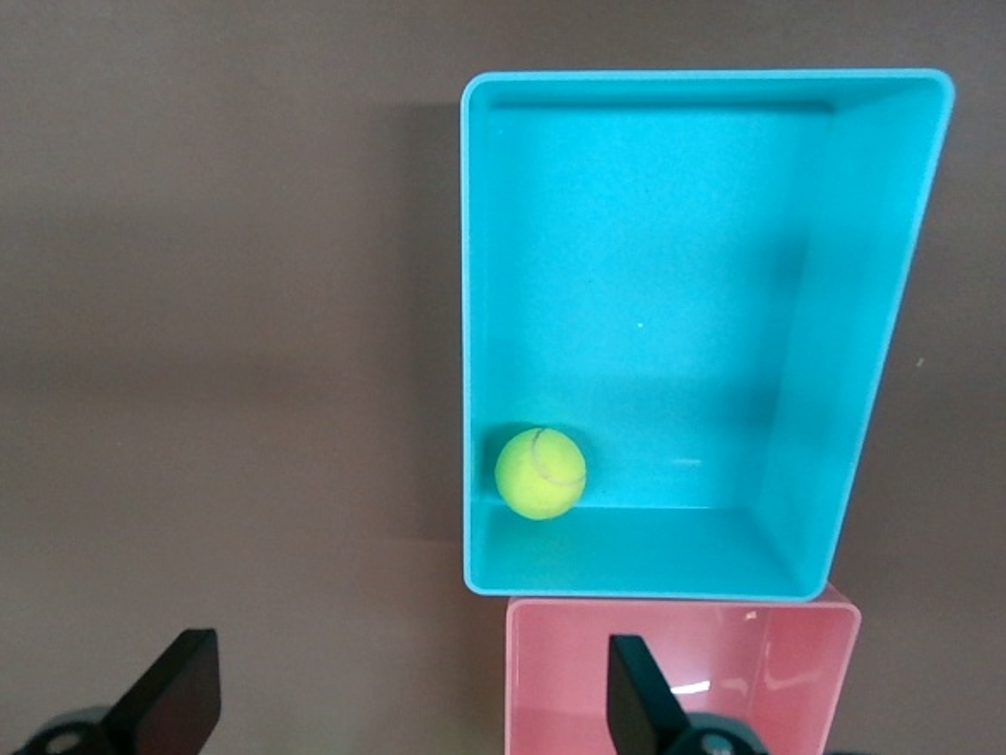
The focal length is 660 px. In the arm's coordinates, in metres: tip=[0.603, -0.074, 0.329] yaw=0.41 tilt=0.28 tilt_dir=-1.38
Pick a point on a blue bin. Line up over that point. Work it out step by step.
Blue bin: pixel (871, 338)
Spot straight below the gripper: (464, 355)
Gap right in the image ≈ 0.237 m
Gap up in the image ≈ 0.005 m
Image right, in the arm's axes = (cos(yaw), sin(yaw)) = (cos(0.41), sin(0.41)) = (0.917, 0.399)
Image up, in the arm's axes = (-sin(yaw), cos(yaw)) = (-0.399, 0.917)
Move = gap right * image right + gap up * image up = 0.237 * (0.917, 0.399) + 0.005 * (-0.399, 0.917) = (0.215, 0.099) m
New position = tip + move = (0.603, -0.074) + (0.215, 0.099) = (0.818, 0.025) m
Distance to move = sqrt(0.215^2 + 0.099^2) = 0.237 m
Lined up before the move (within 0.02 m)? 0.237 >= 0.02, so no
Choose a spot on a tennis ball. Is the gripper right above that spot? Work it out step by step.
Tennis ball: pixel (541, 469)
Spot straight below the gripper: (464, 355)
Gap right in the image ≈ 0.050 m
Gap up in the image ≈ -0.100 m
Image right, in the arm's axes = (cos(yaw), sin(yaw)) = (cos(0.41), sin(0.41)) = (0.917, 0.399)
Image up, in the arm's axes = (-sin(yaw), cos(yaw)) = (-0.399, 0.917)
Move = gap right * image right + gap up * image up = 0.050 * (0.917, 0.399) + (-0.100) * (-0.399, 0.917) = (0.086, -0.072) m
New position = tip + move = (0.603, -0.074) + (0.086, -0.072) = (0.689, -0.146) m
Distance to move = sqrt(0.086^2 + (-0.072)^2) = 0.112 m
Lined up (within 0.02 m)? 0.112 >= 0.02, so no
